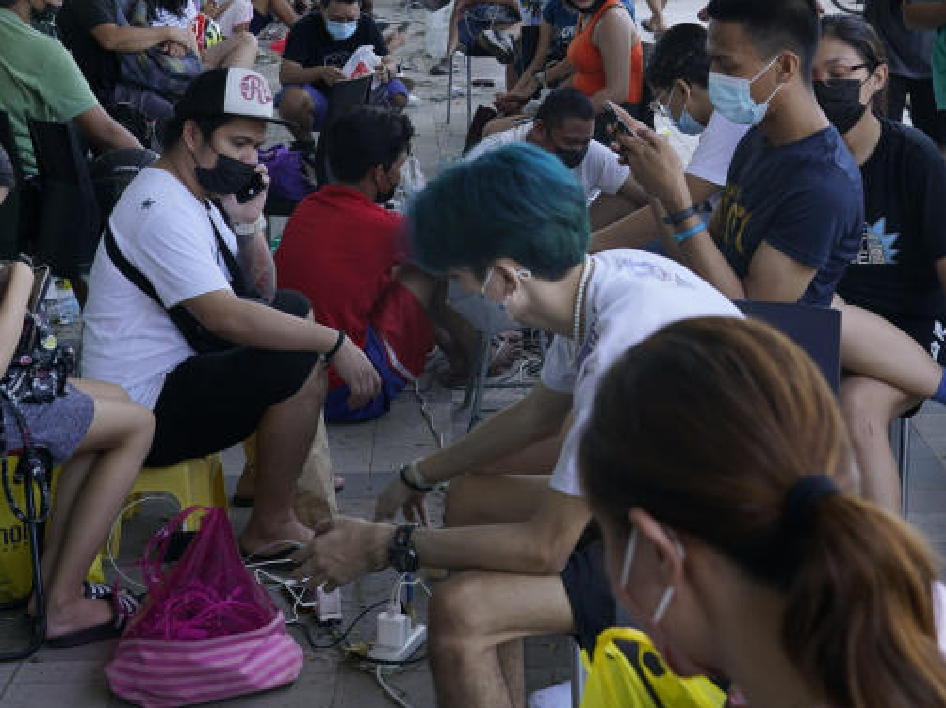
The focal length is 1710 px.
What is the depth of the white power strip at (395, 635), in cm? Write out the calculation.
Edges: (373, 635), (426, 635)
Physical span ≈ 11.7 cm
Span in the image = 426 − 373 = 53 px
Distance from the camera = focal length × physical span / span in the image = 1710 × 11.7 / 53 = 377.5 cm
